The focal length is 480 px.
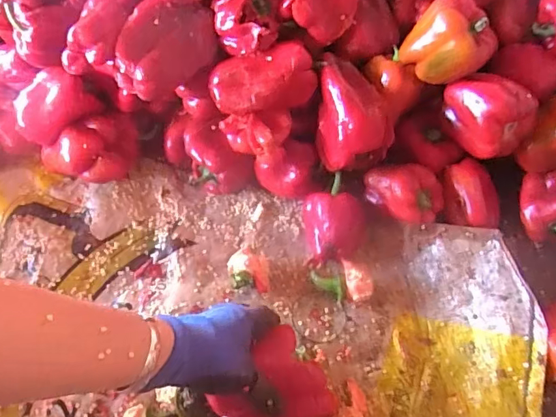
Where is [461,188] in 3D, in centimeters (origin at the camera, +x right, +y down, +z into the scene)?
(21.9, -2.3, 57.5)

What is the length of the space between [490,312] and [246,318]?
269 millimetres

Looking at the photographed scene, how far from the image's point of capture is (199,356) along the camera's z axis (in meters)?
0.379

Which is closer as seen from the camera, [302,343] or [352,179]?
[302,343]

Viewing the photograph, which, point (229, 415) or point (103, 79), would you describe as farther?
point (103, 79)

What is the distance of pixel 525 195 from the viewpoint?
58.1 centimetres

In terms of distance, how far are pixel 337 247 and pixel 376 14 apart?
0.299 metres

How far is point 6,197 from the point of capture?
0.661 m

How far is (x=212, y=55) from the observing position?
1.870 feet

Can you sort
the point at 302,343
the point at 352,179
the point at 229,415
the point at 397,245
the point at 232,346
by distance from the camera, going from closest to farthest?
the point at 232,346 → the point at 229,415 → the point at 302,343 → the point at 397,245 → the point at 352,179

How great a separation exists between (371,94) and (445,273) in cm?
22.5

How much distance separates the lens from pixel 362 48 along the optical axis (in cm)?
61.7

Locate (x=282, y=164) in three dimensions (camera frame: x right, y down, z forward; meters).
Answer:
(0.006, -0.054, 0.591)

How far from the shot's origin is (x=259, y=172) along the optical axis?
606 mm

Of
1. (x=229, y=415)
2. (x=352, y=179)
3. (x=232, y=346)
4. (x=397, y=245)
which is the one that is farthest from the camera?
(x=352, y=179)

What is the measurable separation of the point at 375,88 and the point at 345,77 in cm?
3.9

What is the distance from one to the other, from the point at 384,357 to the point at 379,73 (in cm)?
32.8

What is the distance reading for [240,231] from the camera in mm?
626

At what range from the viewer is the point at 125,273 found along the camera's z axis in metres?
0.597

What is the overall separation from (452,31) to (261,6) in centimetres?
22.3

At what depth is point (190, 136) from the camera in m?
0.648

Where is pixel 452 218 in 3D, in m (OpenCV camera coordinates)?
(0.210, 0.012, 0.583)
